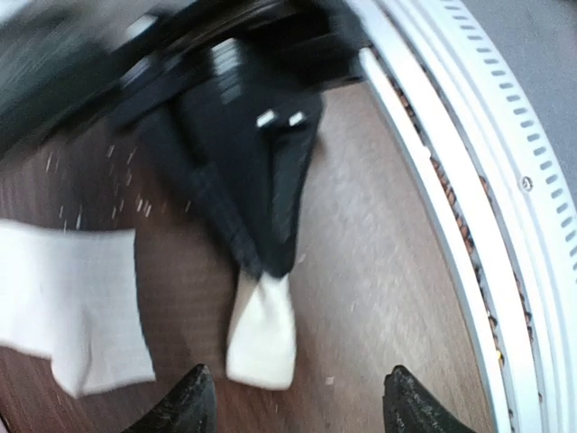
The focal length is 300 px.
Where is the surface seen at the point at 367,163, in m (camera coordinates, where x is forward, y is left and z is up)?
(0.159, -0.038, 0.033)

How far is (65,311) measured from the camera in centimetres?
13.4

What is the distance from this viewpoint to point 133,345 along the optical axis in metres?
0.135

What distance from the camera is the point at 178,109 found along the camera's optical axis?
0.292 ft

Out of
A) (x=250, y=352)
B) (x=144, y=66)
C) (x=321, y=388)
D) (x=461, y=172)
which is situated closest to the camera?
(x=144, y=66)

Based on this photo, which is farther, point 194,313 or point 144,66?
point 194,313

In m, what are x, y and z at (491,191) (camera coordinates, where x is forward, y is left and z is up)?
(0.161, -0.121, 0.021)

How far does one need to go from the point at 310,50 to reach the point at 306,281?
103 millimetres

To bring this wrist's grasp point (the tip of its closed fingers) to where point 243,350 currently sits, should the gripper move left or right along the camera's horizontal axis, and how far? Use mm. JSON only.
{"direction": "left", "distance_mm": 23}

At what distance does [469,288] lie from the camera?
15.2 cm

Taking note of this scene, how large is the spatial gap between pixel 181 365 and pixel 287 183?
0.105 meters

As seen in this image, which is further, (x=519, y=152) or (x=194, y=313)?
(x=519, y=152)

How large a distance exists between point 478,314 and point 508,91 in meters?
0.161

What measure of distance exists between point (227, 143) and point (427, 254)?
0.121 metres

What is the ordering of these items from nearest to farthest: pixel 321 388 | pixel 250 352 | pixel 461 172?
pixel 250 352 < pixel 321 388 < pixel 461 172

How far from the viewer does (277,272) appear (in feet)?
0.383

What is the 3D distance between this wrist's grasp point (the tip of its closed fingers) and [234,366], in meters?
0.036

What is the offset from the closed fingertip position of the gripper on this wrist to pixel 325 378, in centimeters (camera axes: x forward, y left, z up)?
(4.7, -1.4, -2.4)

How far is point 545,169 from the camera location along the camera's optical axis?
16.5cm

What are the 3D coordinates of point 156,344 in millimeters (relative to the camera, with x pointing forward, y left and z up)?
(137, 72, -61)

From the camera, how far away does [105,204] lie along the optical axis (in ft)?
0.476

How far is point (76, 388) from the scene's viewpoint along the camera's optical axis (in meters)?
0.126

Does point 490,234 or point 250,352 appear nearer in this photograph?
point 250,352

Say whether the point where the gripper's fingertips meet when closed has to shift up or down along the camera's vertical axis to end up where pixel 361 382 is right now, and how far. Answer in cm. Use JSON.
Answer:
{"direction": "down", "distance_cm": 2.9}

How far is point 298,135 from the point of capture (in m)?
0.116

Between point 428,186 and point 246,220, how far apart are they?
0.109 m

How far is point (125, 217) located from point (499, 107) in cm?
24.8
